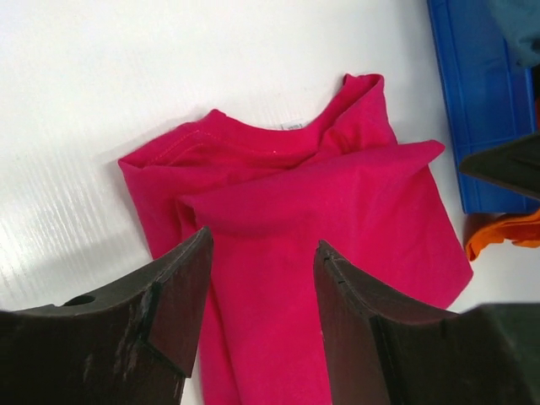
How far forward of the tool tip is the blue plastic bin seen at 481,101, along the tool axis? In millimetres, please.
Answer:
239 mm
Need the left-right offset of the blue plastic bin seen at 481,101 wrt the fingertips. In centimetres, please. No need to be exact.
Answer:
24 cm to the right
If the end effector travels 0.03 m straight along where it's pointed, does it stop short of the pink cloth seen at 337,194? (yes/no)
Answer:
yes
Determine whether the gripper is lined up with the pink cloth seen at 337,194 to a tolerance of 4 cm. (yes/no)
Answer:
no
